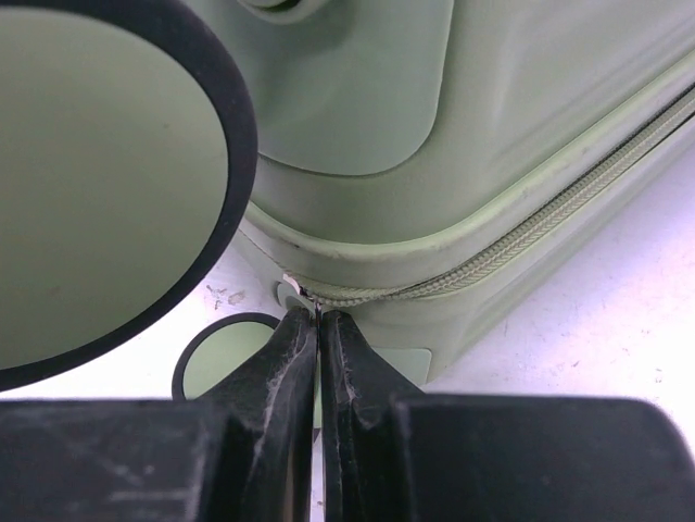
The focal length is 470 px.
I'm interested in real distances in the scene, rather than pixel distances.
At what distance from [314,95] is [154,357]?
0.210 m

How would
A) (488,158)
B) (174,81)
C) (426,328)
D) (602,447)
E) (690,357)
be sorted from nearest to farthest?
(602,447), (174,81), (488,158), (426,328), (690,357)

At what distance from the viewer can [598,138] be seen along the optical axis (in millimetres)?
131

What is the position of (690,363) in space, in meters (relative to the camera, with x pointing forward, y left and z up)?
(0.230, -0.164, -0.049)

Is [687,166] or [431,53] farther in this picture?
[687,166]

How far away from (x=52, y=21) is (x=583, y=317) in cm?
25.7

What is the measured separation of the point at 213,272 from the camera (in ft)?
0.897

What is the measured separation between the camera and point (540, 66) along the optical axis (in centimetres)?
8.6

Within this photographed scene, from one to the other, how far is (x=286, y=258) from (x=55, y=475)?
9.2 centimetres

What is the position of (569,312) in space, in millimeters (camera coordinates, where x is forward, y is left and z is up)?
(248, -115, -27)

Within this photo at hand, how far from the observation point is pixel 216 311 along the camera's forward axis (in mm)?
260

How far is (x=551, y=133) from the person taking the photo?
0.362ft

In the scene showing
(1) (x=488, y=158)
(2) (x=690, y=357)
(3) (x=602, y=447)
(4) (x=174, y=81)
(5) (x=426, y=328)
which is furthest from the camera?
(2) (x=690, y=357)

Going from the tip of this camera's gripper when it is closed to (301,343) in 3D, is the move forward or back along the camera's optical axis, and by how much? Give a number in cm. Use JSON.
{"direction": "back", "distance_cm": 3.9}

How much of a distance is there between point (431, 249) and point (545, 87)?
3.9cm

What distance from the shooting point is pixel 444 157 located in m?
0.087

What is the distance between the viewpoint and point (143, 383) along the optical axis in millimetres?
239

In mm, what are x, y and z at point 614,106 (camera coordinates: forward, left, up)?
(134, -75, 43)

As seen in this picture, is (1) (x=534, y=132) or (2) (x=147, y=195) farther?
(1) (x=534, y=132)

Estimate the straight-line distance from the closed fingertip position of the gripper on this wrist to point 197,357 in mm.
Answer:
76

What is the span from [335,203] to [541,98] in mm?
46

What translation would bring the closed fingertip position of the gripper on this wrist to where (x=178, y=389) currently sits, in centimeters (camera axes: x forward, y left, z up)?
(3.9, 6.0, -3.4)

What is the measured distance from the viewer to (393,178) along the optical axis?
0.090 meters

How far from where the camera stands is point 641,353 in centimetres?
23.4

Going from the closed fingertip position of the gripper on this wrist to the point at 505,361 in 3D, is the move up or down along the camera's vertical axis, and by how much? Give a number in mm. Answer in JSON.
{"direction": "down", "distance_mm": 32}

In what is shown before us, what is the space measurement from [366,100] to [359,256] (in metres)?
0.039
